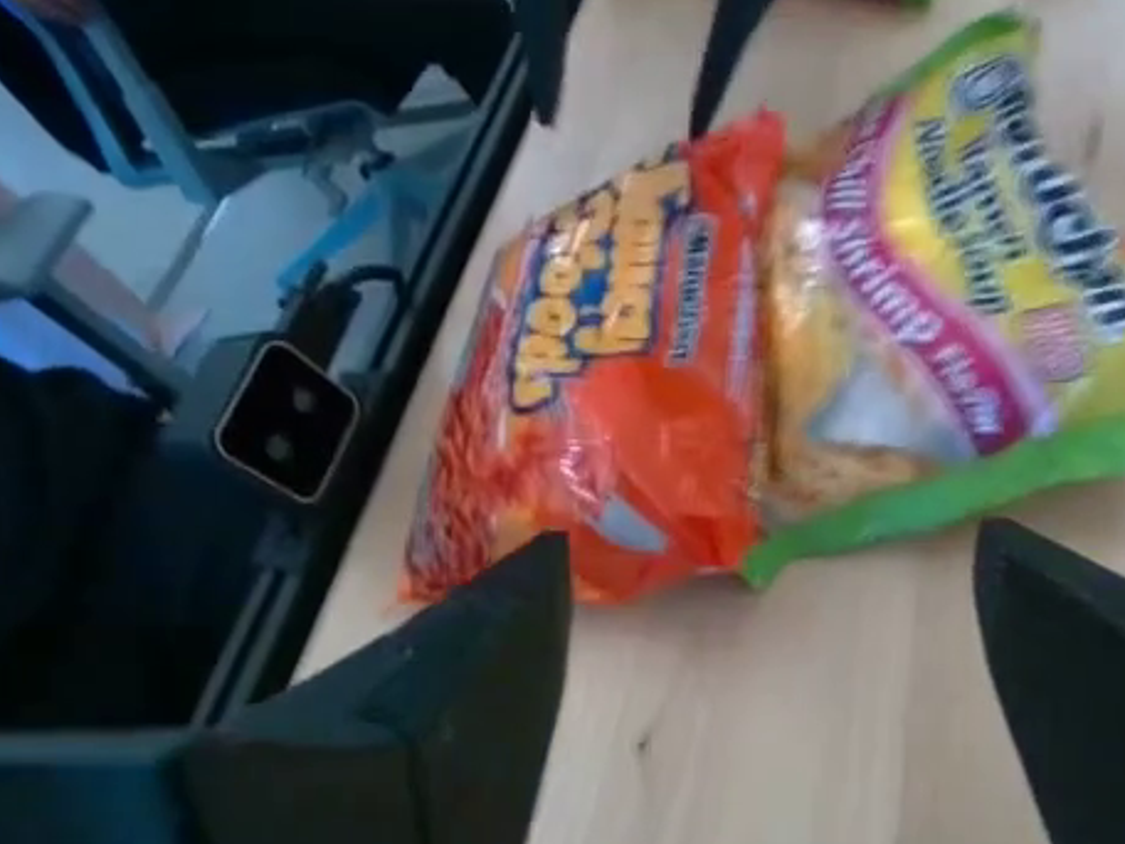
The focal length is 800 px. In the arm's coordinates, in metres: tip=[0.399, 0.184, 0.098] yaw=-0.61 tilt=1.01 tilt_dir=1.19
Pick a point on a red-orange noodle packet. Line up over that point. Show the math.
Red-orange noodle packet: pixel (603, 364)
Where the gripper would land: (876, 748)
Error right in the image ≈ -0.052 m
Error up in the image ≈ 0.089 m
Image right, in the arm's axes = (cos(yaw), sin(yaw)) = (cos(-0.61), sin(-0.61)) = (0.820, -0.573)
Image up, in the arm's axes = (-sin(yaw), cos(yaw)) = (0.573, 0.820)
Move = error right × image right + error up × image up = -0.052 × (0.820, -0.573) + 0.089 × (0.573, 0.820) = (0.008, 0.103) m
New position = tip + move = (0.399, 0.184) + (0.008, 0.103) = (0.407, 0.287) m
Length of the move = √(0.008² + 0.103²) = 0.103 m
Lined up already (within 0.02 m)? 0.103 ≥ 0.02, so no
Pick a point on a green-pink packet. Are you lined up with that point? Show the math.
Green-pink packet: pixel (960, 317)
Where the gripper would land: (876, 748)
Error right in the image ≈ 0.037 m
Error up in the image ≈ 0.082 m
Image right, in the arm's axes = (cos(yaw), sin(yaw)) = (cos(-0.61), sin(-0.61)) = (0.820, -0.573)
Image up, in the arm's axes = (-sin(yaw), cos(yaw)) = (0.573, 0.820)
Move = error right × image right + error up × image up = 0.037 × (0.820, -0.573) + 0.082 × (0.573, 0.820) = (0.077, 0.046) m
New position = tip + move = (0.399, 0.184) + (0.077, 0.046) = (0.476, 0.230) m
Length of the move = √(0.077² + 0.046²) = 0.090 m
Lined up (within 0.02 m)? 0.090 ≥ 0.02, so no
